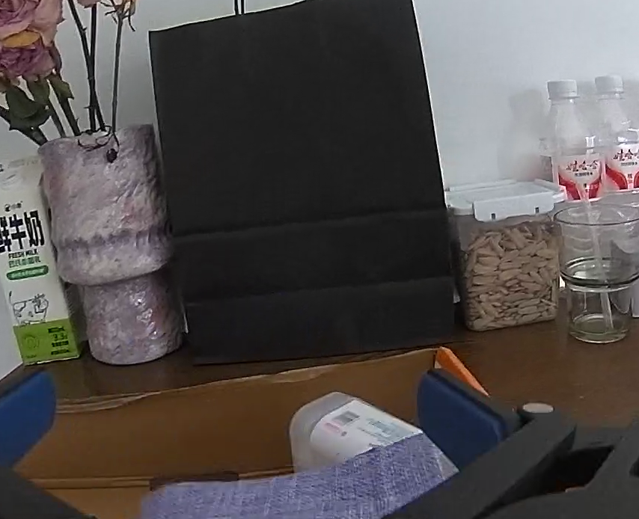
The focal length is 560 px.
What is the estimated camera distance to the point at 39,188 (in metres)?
0.538

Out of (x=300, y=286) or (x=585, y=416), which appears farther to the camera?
(x=300, y=286)

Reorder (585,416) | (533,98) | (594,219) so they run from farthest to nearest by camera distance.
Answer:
1. (533,98)
2. (594,219)
3. (585,416)

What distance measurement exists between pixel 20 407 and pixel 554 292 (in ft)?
1.627

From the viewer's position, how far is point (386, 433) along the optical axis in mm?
254

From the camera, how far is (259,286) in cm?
51.6

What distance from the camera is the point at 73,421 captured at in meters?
0.322

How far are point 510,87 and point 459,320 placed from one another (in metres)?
0.254

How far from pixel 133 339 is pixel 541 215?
1.371 ft

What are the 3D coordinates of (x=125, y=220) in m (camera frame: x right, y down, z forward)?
(-0.185, -0.037, 0.511)

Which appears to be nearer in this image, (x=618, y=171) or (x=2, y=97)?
(x=618, y=171)

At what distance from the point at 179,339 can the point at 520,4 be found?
1.712 ft

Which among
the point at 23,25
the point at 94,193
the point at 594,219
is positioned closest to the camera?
the point at 23,25

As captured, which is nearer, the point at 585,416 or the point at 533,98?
the point at 585,416

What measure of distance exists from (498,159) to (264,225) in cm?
27.0

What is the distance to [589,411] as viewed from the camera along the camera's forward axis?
1.152 feet

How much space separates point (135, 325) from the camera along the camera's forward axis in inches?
21.49

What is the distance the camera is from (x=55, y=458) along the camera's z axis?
12.90 inches

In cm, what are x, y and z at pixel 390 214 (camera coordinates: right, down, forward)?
(6.3, -3.9, 48.8)

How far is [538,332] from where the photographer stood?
0.494 meters

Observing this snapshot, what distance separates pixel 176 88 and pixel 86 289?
22.6 cm

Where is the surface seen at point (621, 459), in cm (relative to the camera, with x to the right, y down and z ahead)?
(4.7, 3.0, 7.2)

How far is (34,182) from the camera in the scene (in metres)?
0.537
